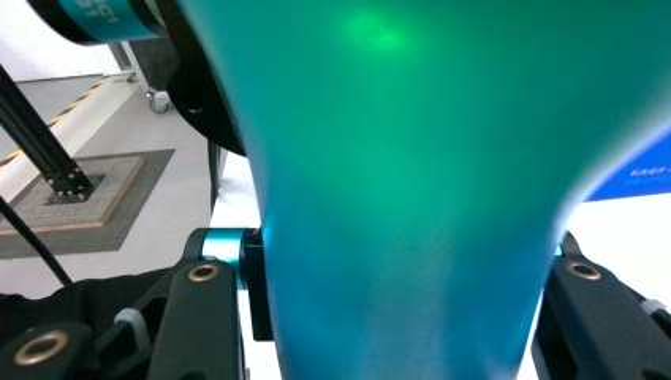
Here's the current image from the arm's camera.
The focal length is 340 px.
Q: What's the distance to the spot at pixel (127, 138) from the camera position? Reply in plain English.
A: From where the picture was taken, the spot at pixel (127, 138) is about 7 ft away.
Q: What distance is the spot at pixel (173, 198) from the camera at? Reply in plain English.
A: The camera sees the spot at pixel (173, 198) at a depth of 5 ft.
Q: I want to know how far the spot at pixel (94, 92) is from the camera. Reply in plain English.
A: From the viewpoint of this photo, the spot at pixel (94, 92) is 9 ft away.
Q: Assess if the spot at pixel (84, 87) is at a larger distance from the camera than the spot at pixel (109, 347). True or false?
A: true
